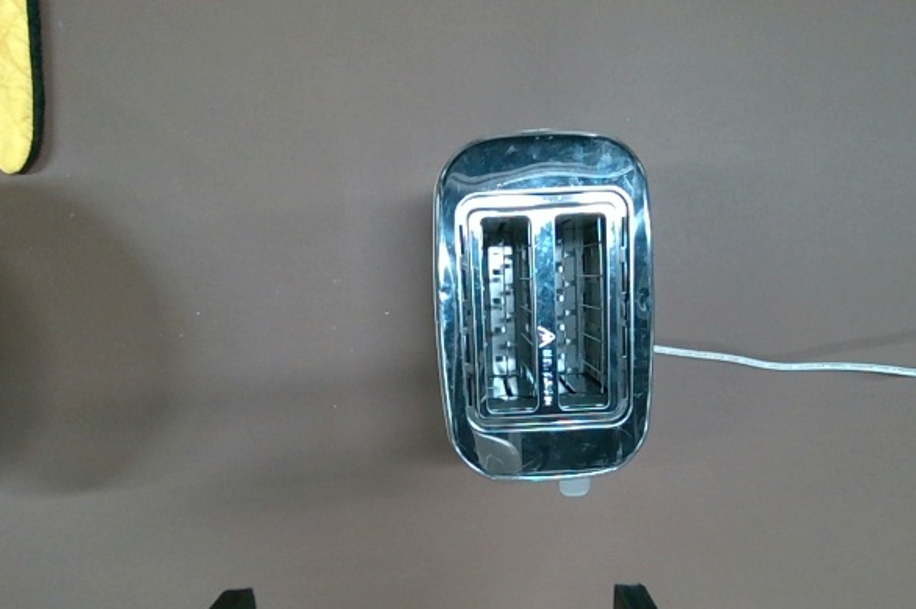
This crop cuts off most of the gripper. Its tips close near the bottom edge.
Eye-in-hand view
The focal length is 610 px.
Aiming the tool tip at the toaster at 546,325 without moving forward requires 2.5 inches to the right and 2.6 inches up.
The axial distance from the jaws to the toaster at 546,325 is 10.9 inches.
